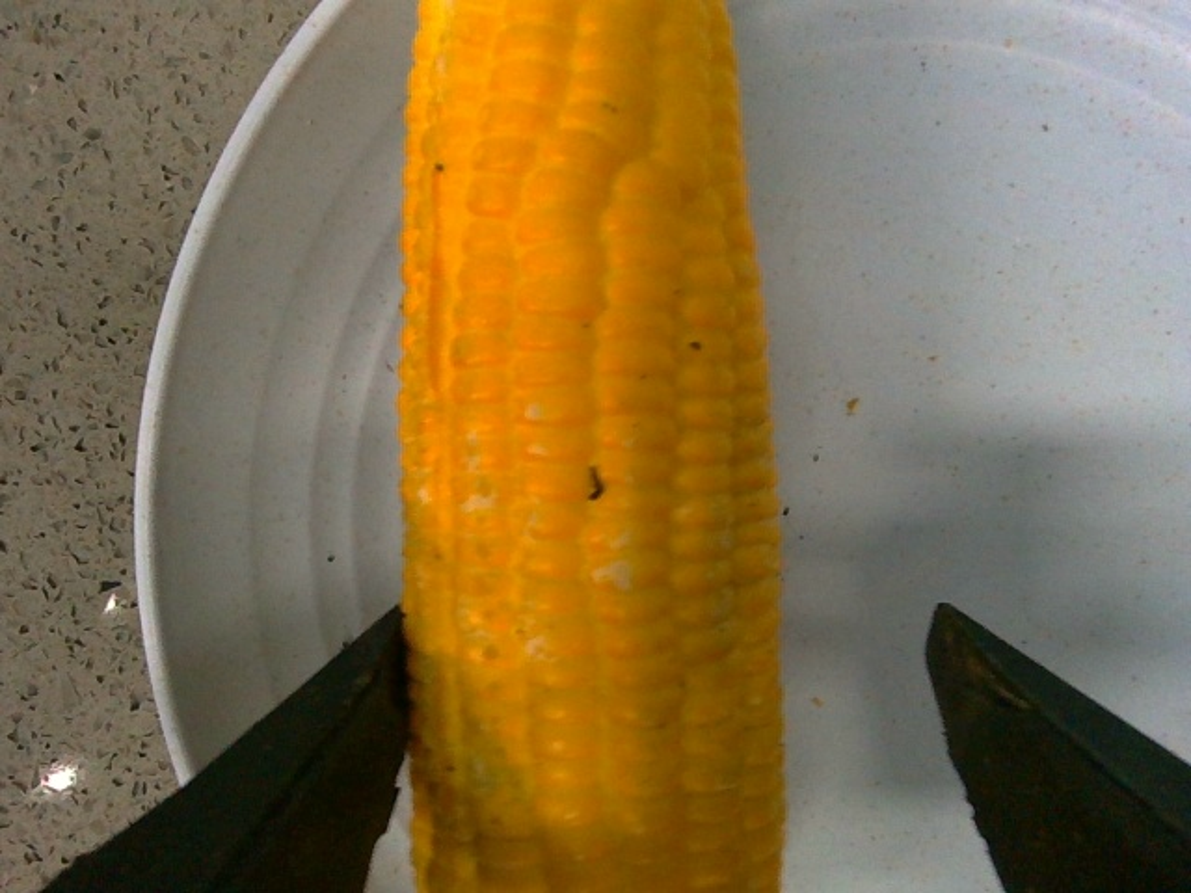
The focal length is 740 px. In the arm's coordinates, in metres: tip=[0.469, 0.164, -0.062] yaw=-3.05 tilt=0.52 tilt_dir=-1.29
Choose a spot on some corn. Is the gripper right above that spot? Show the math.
Corn: at (587, 466)
Spot straight below the gripper: (654, 621)
Offset right in the picture: about -0.006 m
Offset up in the picture: about 0.022 m
Picture right, in the arm's axes = (cos(yaw), sin(yaw)) = (cos(-3.05), sin(-3.05)) = (-0.996, -0.091)
Picture up, in the arm's axes = (-sin(yaw), cos(yaw)) = (0.091, -0.996)
Move = offset right * picture right + offset up * picture up = -0.006 * (-0.996, -0.091) + 0.022 * (0.091, -0.996) = (0.008, -0.021) m
Goal = tip + move = (0.469, 0.164) + (0.008, -0.021) = (0.477, 0.143) m
Length of the move = sqrt(0.008^2 + (-0.021)^2) = 0.022 m
Lined up (within 0.02 m)? 0.022 >= 0.02, so no
